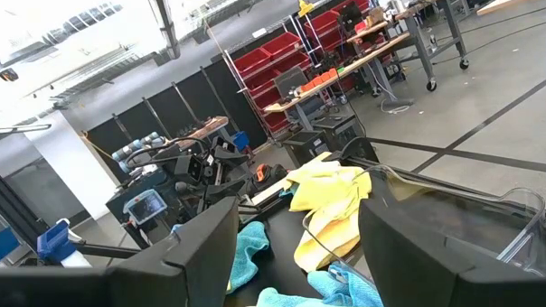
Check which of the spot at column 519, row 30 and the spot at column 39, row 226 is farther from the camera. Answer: The spot at column 519, row 30.
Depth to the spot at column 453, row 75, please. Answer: 3.51 metres.
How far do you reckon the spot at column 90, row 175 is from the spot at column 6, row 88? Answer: 1.44 metres.
